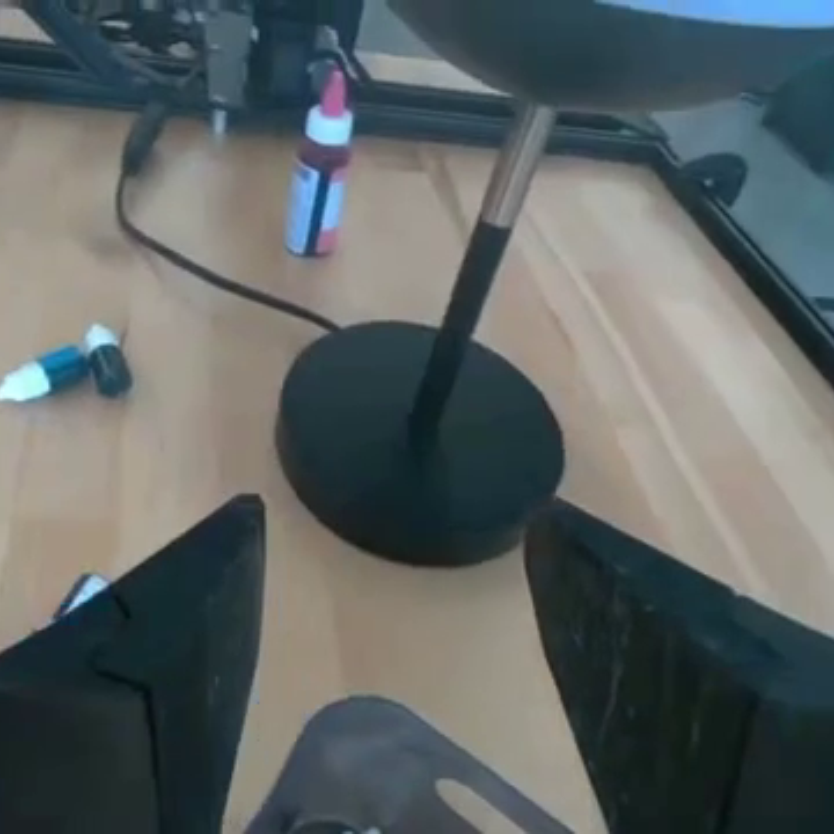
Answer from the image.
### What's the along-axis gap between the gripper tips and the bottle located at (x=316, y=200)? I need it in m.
0.407

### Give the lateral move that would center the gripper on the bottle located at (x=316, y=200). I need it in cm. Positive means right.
-2.2

